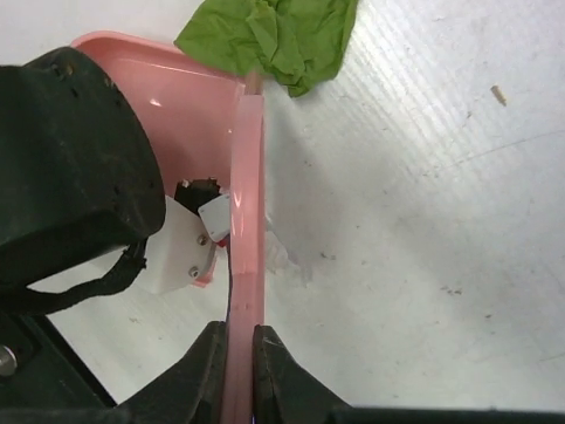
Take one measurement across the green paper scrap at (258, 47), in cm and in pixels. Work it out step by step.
Physical size ≈ 9.9 cm
Opposite edges: (178, 47), (345, 47)
Apparent size = 345 − 178 = 167 px
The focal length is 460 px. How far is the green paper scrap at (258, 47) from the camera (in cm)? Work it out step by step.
Depth = focal length × physical size ÷ apparent size = 460 × 9.9 ÷ 167 = 27.3 cm
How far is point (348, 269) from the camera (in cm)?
29.7
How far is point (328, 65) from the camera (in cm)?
26.6
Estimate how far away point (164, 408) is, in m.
0.078
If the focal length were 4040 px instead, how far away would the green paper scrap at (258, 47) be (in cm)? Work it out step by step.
Depth = focal length × physical size ÷ apparent size = 4040 × 9.9 ÷ 167 = 239.5 cm
